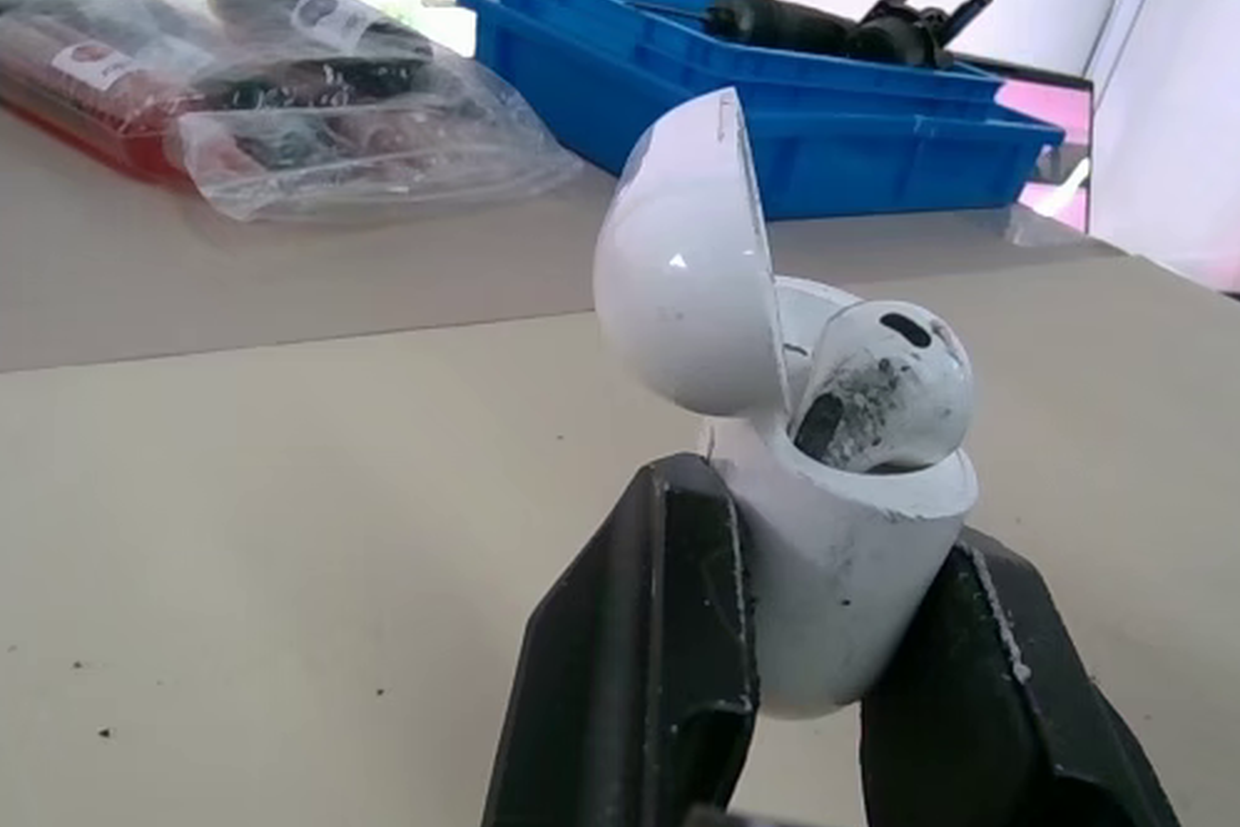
Is a small rightward camera yaw a good way to centre the earbud near (890, 397)?
yes
If a tracker's offset is estimated x minus true x (rightward positive), and it put the estimate on the earbud near (890, 397) when the truth was the lid near (683, 285), is the offset positive or negative?
positive
